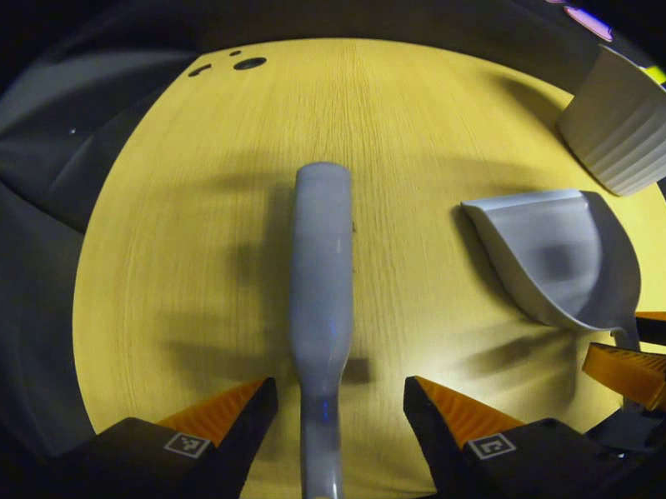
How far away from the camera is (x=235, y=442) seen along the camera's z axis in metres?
0.072

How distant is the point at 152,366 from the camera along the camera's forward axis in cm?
18.3

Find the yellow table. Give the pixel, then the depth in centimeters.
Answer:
(201, 235), 21.7 centimeters

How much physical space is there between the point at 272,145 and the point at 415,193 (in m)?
0.149

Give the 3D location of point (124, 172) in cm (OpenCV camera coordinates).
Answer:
(-26.4, -11.5, 24.9)

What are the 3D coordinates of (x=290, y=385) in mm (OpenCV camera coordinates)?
(-33, 116, 176)

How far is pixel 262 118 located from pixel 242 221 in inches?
5.79

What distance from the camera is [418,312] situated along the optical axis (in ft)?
0.638

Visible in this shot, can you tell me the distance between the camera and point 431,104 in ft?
0.889

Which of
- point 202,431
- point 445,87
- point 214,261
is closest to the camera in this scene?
point 202,431

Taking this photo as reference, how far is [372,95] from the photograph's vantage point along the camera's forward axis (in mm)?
274

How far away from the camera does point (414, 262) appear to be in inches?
8.14

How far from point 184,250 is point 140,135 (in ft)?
0.780

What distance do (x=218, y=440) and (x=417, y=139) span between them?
0.310 m

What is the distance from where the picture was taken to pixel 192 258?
211 millimetres

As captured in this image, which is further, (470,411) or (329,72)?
(329,72)

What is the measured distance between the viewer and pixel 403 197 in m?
0.225

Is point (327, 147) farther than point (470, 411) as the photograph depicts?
Yes
